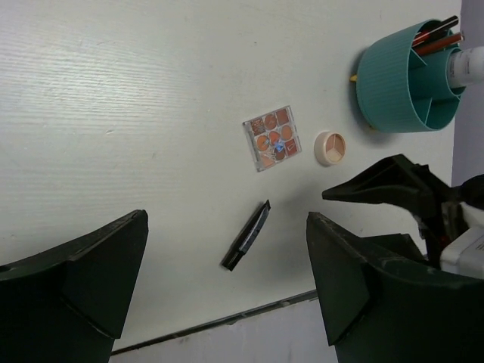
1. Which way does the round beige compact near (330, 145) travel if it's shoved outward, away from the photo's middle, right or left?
right
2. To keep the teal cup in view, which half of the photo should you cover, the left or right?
left
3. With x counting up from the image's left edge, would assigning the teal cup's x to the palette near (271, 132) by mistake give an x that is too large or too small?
too large
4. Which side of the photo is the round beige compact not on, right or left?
left
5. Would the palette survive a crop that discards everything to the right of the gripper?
no
